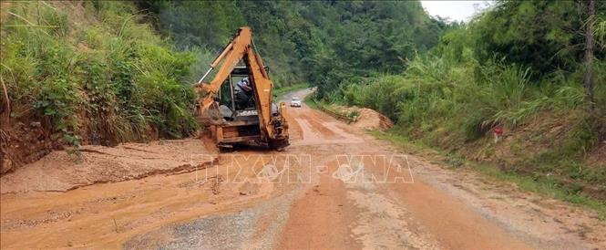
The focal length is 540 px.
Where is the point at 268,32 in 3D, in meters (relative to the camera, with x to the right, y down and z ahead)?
(-3.81, -10.18, 59.19)

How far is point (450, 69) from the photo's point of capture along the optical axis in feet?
80.5

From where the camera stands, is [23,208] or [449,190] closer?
[23,208]

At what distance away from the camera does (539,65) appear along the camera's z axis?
1462cm

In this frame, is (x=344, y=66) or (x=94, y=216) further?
(x=344, y=66)

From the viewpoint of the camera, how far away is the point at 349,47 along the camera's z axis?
52.8 meters

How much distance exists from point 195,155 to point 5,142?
4312 mm

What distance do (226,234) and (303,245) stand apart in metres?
1.03

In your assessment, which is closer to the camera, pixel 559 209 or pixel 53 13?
pixel 559 209

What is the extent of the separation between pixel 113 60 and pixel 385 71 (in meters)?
36.1

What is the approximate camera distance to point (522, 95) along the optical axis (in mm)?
14516

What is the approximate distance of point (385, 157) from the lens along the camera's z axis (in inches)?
595

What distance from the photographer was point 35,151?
8305mm

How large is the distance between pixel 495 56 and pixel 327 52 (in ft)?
162

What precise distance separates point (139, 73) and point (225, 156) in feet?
9.38

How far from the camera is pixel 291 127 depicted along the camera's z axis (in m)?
27.6

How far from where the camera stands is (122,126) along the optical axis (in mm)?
11281

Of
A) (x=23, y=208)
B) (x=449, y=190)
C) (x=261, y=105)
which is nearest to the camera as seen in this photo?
(x=23, y=208)

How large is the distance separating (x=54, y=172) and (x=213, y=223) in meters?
2.74

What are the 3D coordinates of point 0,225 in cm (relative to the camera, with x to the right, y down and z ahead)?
(-342, 114, 607)

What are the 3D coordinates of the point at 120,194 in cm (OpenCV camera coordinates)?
(-274, 105, 809)

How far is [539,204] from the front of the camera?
878cm

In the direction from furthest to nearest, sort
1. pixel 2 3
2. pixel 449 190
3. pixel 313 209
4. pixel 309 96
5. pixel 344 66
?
pixel 309 96
pixel 344 66
pixel 449 190
pixel 313 209
pixel 2 3
